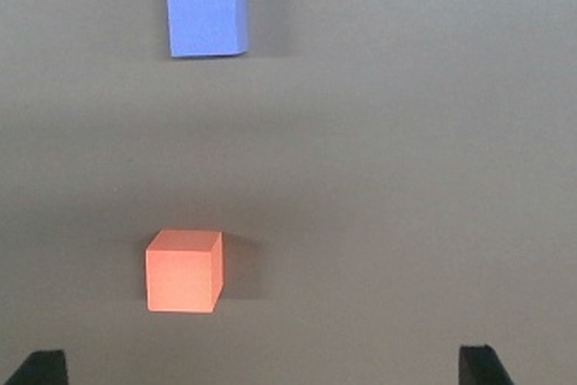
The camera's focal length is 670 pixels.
Prompt: Across, is the orange block at (184, 256) bigger than 20 cm?
Response: nope

Prompt: Work out how far the orange block at (184, 256) is from the blue block at (206, 16). In cm, please.
Response: about 22.5 cm

Prompt: How far away does the blue block at (206, 16) sit from the point where this was shot (cm)?
Response: about 58.1 cm

